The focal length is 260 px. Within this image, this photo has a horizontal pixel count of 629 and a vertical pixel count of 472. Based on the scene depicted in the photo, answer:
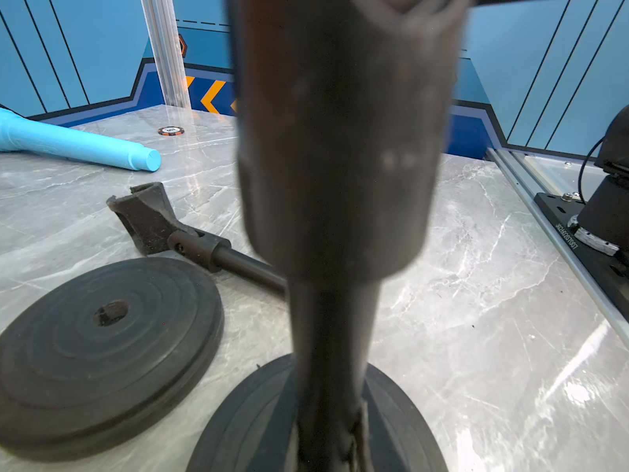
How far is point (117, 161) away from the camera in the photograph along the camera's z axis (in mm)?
332

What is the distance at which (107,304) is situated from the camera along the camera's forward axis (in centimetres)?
16.0

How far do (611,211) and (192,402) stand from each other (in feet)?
1.252

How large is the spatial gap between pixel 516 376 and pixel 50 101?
70.0 cm

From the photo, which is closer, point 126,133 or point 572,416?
point 572,416

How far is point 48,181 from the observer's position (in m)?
0.311

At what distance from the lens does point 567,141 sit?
0.481 metres

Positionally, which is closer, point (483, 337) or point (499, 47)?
point (483, 337)

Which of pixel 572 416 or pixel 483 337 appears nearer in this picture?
pixel 572 416

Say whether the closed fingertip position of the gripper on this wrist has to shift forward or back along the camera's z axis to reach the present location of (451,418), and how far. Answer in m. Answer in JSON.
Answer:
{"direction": "forward", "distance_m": 0.045}

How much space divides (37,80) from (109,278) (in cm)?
47.7

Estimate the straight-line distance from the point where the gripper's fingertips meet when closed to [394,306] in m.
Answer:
0.117

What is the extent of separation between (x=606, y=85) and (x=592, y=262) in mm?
396

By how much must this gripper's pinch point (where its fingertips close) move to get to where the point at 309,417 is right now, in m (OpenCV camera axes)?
(-0.006, -0.010, -0.035)

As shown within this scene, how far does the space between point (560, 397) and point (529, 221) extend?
223 mm

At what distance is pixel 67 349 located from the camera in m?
0.139

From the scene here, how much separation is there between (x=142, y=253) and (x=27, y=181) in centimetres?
21.0

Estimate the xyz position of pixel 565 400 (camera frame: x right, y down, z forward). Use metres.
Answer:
(0.150, 0.091, 0.151)

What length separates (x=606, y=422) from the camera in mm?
142

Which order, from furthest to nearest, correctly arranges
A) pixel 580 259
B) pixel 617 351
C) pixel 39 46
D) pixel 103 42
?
pixel 103 42, pixel 39 46, pixel 580 259, pixel 617 351

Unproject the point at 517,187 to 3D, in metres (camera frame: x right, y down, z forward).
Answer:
(0.314, -0.071, 0.390)

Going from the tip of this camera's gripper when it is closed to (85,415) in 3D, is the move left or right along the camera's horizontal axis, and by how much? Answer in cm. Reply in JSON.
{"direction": "left", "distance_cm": 10.4}

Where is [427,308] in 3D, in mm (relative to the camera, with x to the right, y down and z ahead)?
(86, 52, 198)

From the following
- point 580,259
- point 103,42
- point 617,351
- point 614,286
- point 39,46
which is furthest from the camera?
point 103,42

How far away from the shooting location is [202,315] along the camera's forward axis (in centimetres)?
16.3

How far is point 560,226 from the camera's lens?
0.293 meters

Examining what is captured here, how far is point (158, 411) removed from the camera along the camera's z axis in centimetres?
13.3
